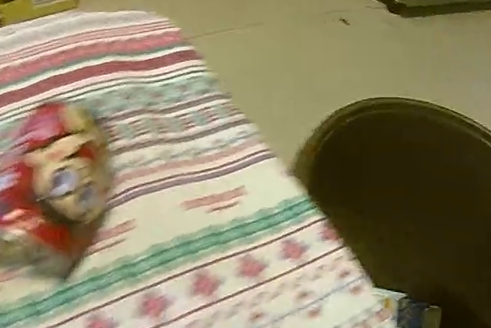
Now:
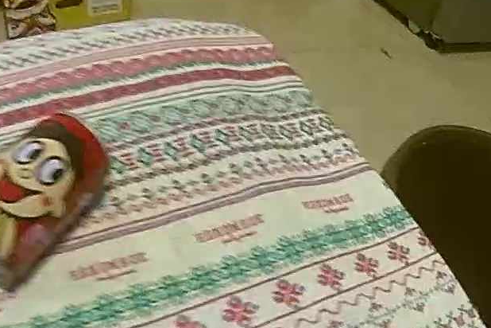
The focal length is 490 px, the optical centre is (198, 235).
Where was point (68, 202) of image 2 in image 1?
out of view
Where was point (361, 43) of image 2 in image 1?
[317, 13]
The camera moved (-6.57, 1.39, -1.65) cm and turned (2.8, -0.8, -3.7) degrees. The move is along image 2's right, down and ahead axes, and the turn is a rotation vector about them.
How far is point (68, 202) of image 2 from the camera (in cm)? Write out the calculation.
Match in image 1: out of view, so can't triangulate
Depth by eye ≈ 23.3 cm
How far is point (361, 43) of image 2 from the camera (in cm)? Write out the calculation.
Match in image 1: (317, 13)
Lens distortion: too large to triangulate
Depth by eye ≈ 104.9 cm
